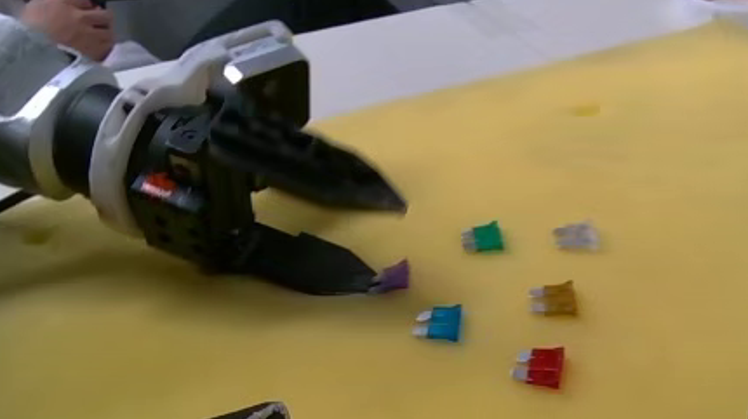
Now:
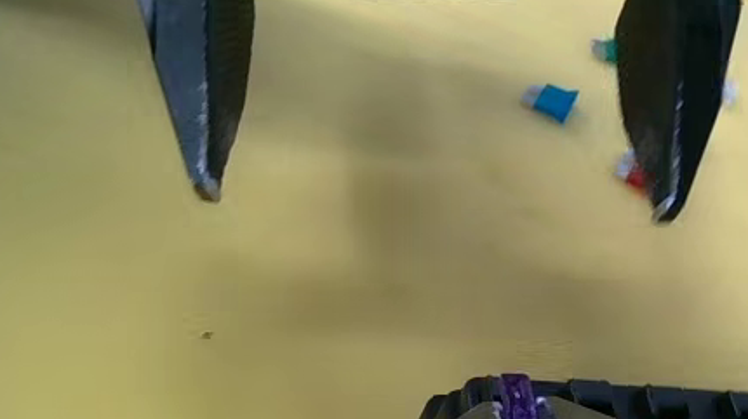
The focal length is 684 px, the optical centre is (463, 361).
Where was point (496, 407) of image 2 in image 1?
on the gripper
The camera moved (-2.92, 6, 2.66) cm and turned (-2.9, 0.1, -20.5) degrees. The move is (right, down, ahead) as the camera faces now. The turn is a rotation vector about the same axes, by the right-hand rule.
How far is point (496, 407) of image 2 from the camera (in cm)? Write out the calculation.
Same point in image 1: it moves with the camera, so can't triangulate
Depth ≈ 9.5 cm
